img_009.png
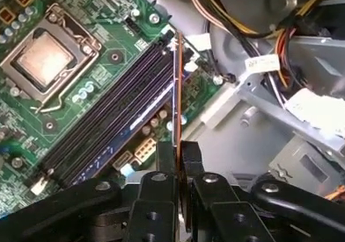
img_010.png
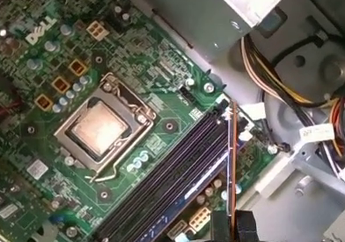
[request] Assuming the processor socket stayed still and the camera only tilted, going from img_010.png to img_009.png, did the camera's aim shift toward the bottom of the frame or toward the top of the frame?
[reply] toward the bottom of the frame
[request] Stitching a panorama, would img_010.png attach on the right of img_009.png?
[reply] no
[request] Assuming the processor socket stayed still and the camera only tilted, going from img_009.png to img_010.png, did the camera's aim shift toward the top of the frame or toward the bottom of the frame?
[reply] toward the top of the frame
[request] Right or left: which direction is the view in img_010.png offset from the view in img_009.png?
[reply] left
